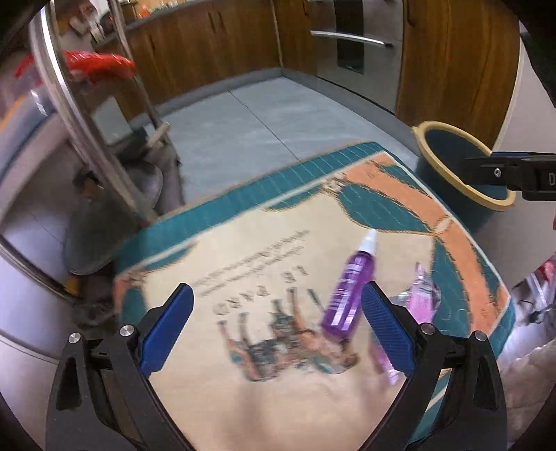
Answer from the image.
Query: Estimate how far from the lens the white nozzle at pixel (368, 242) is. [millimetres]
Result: 220 mm
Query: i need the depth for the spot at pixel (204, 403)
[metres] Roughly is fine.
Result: 0.16 m
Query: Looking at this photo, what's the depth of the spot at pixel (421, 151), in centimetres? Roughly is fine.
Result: 31 cm
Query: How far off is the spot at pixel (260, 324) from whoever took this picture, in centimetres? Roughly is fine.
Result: 21 cm
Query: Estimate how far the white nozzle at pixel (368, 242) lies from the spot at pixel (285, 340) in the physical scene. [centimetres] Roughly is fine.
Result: 14 cm
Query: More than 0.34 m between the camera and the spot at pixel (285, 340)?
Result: nope
